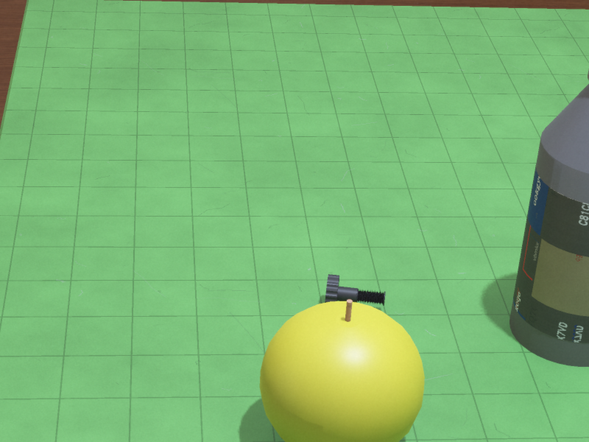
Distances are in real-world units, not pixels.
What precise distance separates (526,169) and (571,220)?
0.712 ft

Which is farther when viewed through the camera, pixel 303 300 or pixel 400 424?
pixel 303 300

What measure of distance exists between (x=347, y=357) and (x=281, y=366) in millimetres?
30

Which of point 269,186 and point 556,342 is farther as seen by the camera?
point 269,186

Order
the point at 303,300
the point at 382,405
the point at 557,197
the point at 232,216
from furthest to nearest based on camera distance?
the point at 232,216, the point at 303,300, the point at 557,197, the point at 382,405

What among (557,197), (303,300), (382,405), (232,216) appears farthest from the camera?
(232,216)

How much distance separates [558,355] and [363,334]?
145mm

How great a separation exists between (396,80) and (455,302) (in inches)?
10.76

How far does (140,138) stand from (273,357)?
0.309 metres

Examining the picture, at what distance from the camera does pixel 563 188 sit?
642 millimetres

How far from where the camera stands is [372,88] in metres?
0.947

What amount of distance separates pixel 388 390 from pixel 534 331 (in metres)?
0.137

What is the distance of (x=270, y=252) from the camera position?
29.93 inches

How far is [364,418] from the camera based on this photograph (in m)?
0.575

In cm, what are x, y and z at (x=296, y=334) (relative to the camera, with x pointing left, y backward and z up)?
(-0.1, -59.0, -5.0)

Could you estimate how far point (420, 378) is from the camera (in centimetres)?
59.5

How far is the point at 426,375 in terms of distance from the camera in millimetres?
672

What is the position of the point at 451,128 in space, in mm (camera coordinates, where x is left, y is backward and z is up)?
(-105, -902, 62)

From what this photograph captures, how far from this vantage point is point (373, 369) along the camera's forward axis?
0.576 meters

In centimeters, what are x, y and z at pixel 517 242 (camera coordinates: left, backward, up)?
(-12.9, -78.4, -1.3)

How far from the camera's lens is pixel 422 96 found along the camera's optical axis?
37.04 inches

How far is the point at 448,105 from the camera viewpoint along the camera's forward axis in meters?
0.931
